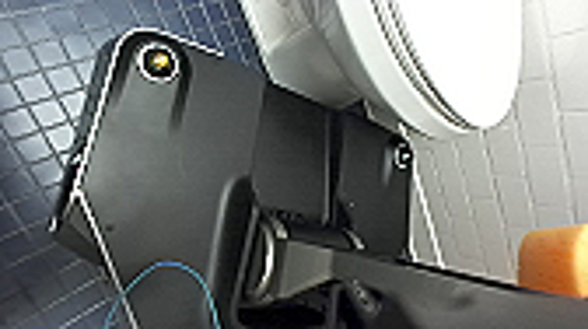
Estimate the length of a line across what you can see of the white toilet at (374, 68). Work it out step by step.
Actual size ~ 54.1 cm
Endpoints: (267, 68), (516, 68)
Apparent size = 516 - 267 = 249 px
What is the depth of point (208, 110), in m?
0.48
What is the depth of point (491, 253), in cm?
93.3
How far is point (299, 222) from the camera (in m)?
0.52
